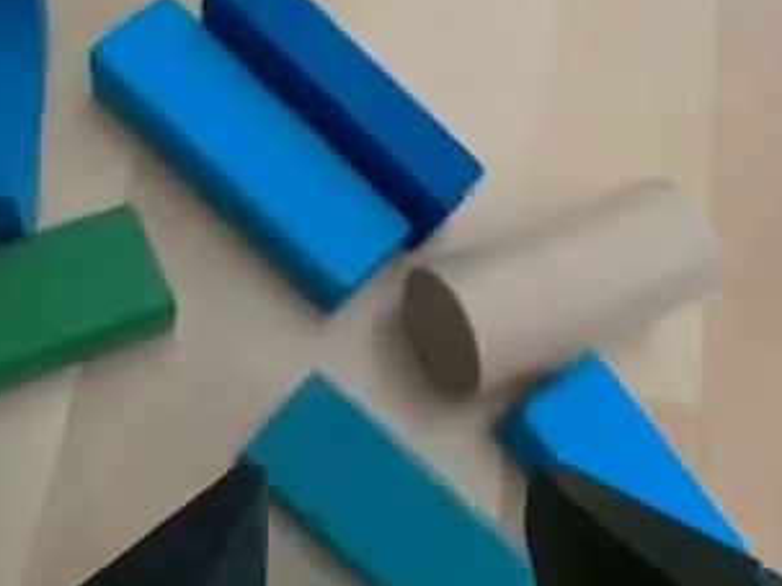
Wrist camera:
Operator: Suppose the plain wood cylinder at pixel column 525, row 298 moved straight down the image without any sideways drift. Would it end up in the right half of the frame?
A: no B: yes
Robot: B
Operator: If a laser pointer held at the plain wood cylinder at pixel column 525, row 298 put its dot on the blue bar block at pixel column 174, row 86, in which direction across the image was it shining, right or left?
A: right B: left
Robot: B
